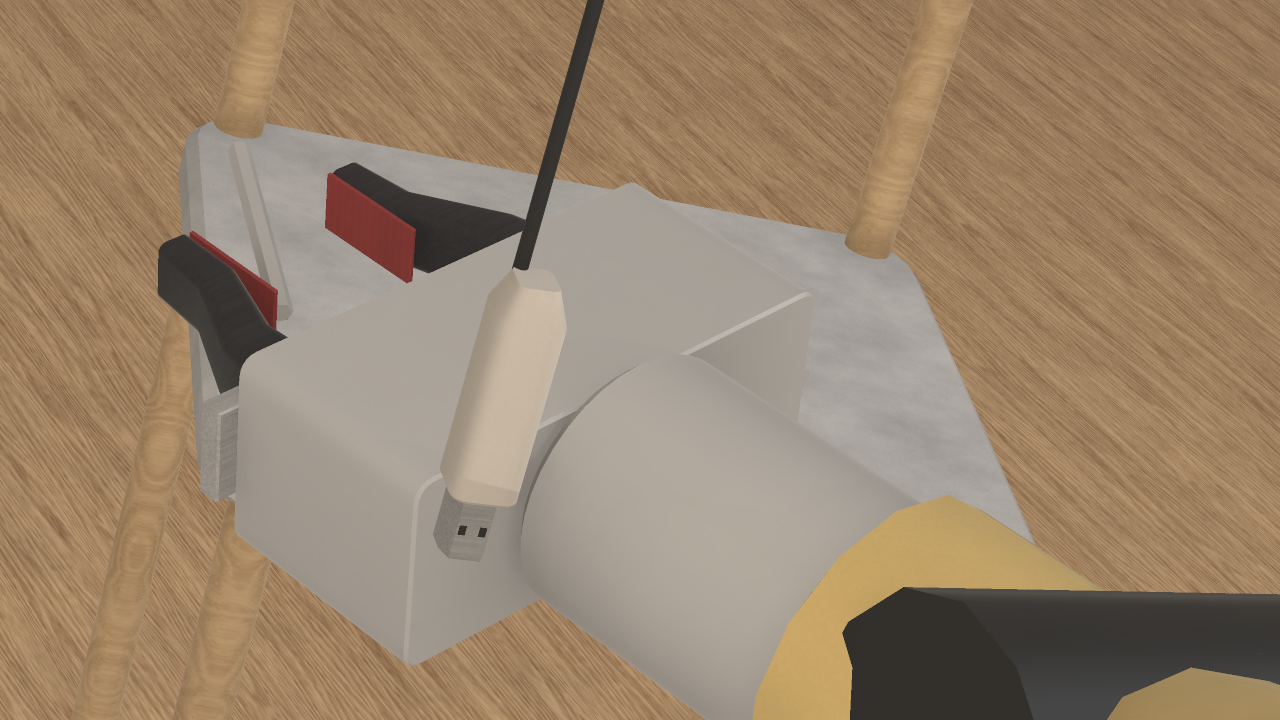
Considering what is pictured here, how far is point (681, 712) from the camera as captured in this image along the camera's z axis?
2642mm

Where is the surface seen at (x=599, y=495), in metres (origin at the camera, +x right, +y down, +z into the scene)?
(-0.008, 0.027, 0.772)

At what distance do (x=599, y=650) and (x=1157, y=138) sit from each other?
1.444m

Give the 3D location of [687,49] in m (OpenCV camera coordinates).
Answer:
(0.048, -0.311, 3.807)

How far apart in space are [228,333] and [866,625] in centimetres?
17.5

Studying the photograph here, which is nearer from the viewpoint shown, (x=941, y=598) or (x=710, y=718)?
(x=941, y=598)

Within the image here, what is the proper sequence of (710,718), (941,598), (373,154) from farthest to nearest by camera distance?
(373,154) > (710,718) > (941,598)

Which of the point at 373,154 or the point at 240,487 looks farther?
the point at 373,154

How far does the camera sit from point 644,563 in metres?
0.764

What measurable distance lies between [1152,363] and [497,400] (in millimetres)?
2840

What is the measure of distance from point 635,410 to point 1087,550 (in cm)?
229.4

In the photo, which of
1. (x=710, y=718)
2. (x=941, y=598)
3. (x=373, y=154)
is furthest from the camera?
(x=373, y=154)

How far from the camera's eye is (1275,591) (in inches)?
120.67

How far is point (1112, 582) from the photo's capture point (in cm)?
300.1

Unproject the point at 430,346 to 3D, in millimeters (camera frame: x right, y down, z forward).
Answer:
(-44, -3, 798)

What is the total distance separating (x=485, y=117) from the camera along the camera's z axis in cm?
350.8

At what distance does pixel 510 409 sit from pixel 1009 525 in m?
1.378

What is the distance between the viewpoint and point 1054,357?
3.366 meters

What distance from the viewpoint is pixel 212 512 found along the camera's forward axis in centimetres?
271.6

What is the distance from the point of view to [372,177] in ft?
2.888

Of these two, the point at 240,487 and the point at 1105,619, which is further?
the point at 240,487

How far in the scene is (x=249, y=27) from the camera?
2.127 metres

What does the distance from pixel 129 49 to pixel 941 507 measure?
2742mm
